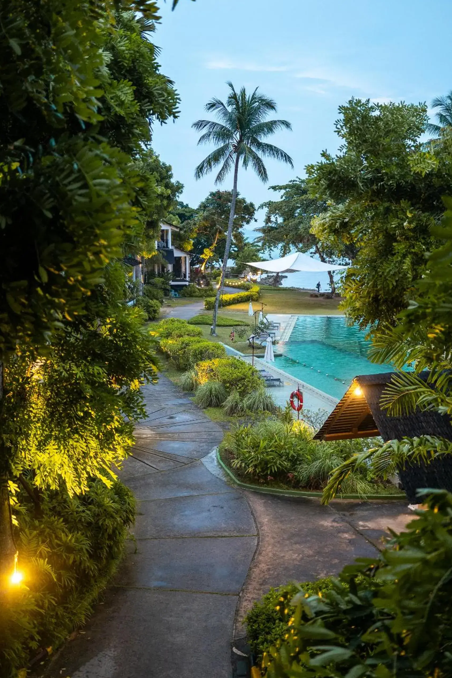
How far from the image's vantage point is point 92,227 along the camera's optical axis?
1921 millimetres

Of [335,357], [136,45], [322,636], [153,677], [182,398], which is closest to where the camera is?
[322,636]

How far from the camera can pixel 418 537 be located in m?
1.27

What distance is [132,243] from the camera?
5.06 meters

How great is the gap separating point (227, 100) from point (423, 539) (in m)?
26.0

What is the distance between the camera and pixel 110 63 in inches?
180

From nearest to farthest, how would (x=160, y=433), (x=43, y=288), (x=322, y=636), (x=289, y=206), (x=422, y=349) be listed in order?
(x=322, y=636) < (x=43, y=288) < (x=422, y=349) < (x=160, y=433) < (x=289, y=206)

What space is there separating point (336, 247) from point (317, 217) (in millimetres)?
595

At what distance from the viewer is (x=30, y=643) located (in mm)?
5767

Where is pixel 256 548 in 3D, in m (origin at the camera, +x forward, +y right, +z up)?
(8.49, 0.45, -3.07)

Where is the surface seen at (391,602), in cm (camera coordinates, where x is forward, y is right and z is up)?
(122, 35, -56)

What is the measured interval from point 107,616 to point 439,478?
4243 mm

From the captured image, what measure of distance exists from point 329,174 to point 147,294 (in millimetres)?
31874

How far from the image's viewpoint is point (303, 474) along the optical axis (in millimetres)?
10623

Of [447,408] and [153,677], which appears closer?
[447,408]

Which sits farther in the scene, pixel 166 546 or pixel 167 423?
pixel 167 423

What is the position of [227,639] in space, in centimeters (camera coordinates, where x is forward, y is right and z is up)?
(649, 2, -336)

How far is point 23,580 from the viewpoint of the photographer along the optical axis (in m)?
5.70

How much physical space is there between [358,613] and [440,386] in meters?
3.27

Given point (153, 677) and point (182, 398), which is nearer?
point (153, 677)

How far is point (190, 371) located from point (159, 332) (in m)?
5.65

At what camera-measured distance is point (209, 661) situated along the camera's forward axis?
614 centimetres

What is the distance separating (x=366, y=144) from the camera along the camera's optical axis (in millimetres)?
7616
